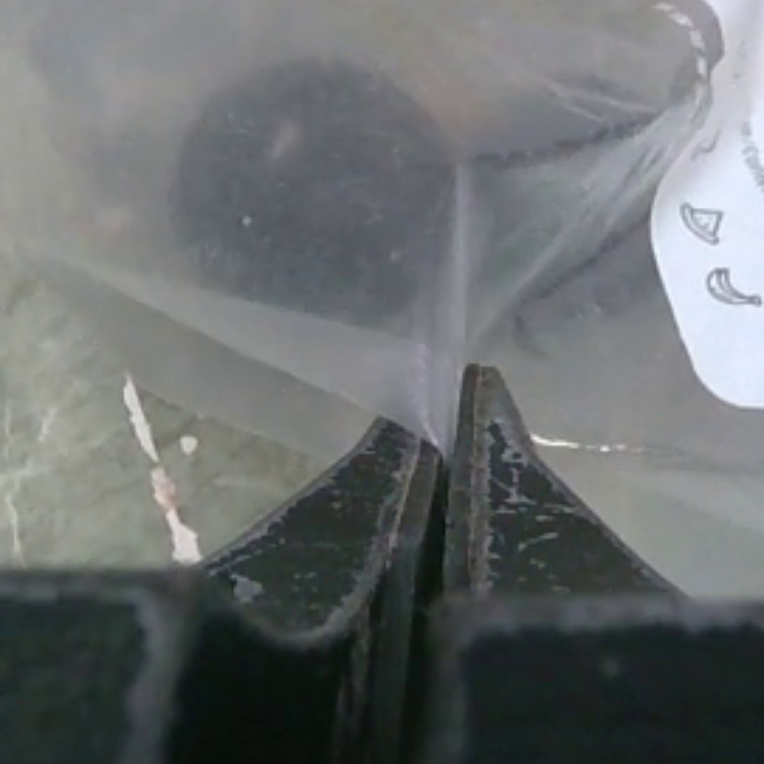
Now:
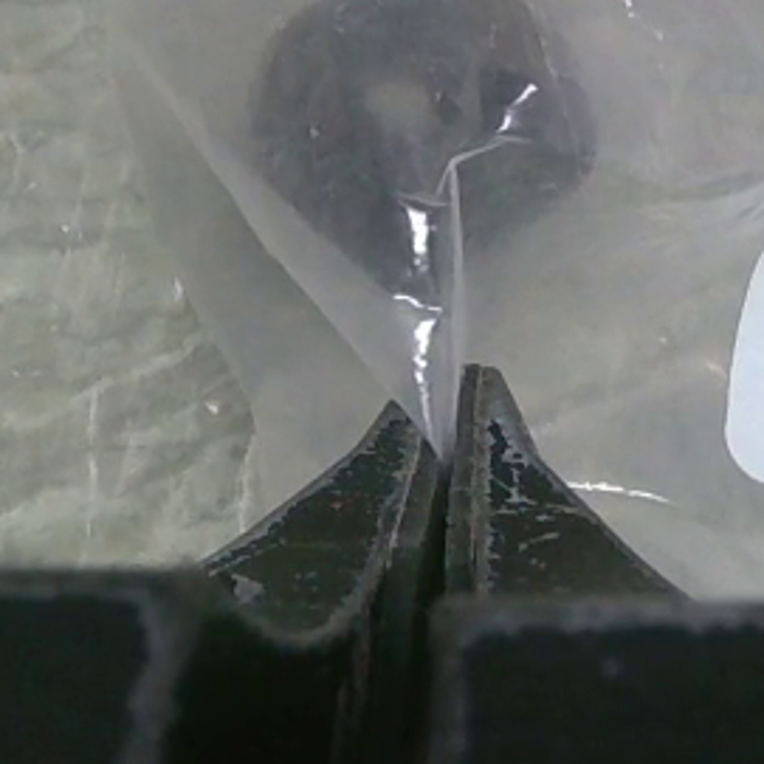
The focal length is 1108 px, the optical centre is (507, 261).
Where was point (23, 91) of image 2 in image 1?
out of view
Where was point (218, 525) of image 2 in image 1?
out of view
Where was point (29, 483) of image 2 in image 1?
out of view
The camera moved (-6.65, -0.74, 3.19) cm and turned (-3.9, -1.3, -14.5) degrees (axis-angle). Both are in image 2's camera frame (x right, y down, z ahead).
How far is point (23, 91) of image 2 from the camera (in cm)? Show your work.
In image 1: out of view, so can't triangulate
Estimated depth ≈ 20.9 cm
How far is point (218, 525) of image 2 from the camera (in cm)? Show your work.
In image 1: out of view, so can't triangulate
Estimated depth ≈ 21.1 cm
